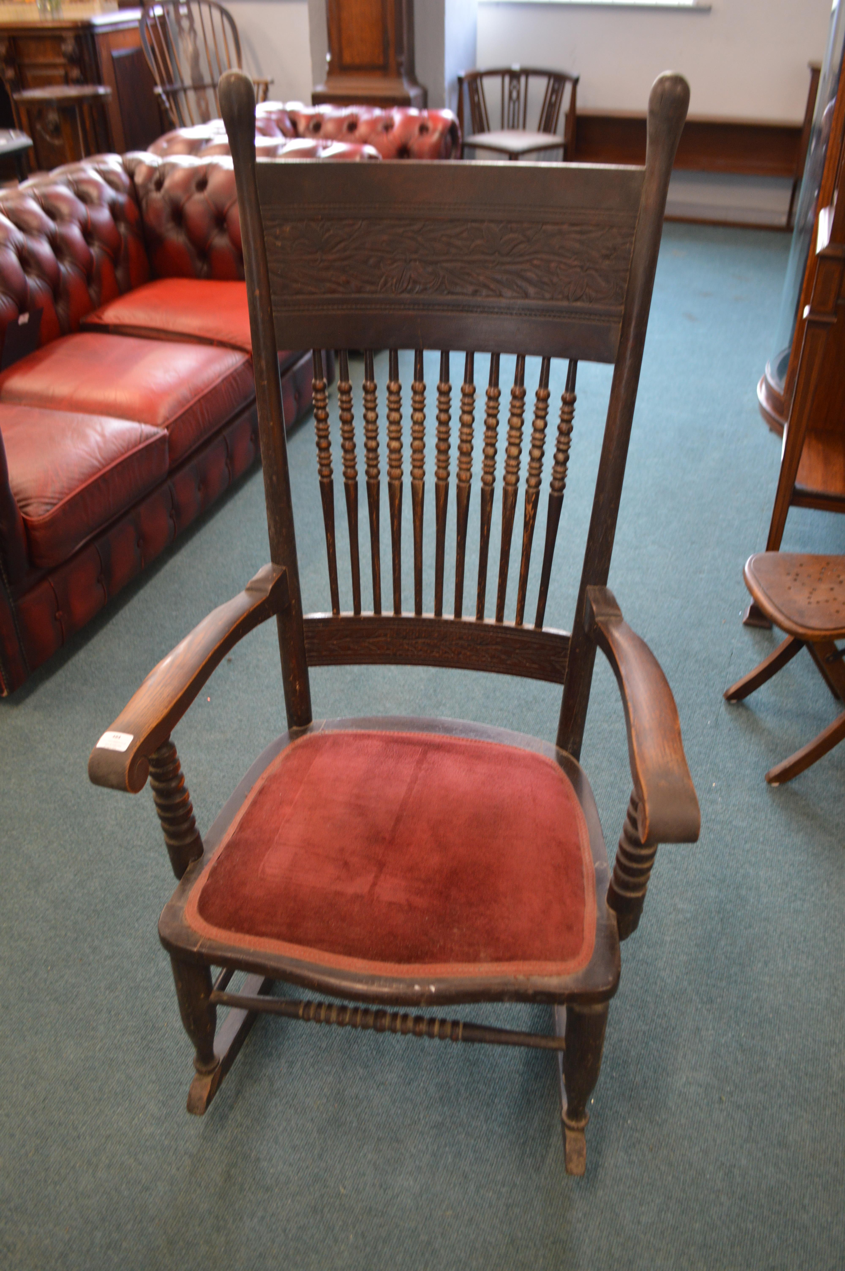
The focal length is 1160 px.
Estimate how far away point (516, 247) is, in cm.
124.8
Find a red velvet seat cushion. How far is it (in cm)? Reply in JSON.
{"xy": [407, 861], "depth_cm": 127.5}
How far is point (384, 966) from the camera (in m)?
1.182
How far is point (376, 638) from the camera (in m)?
1.494
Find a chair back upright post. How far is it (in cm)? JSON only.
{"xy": [624, 395], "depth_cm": 128.1}
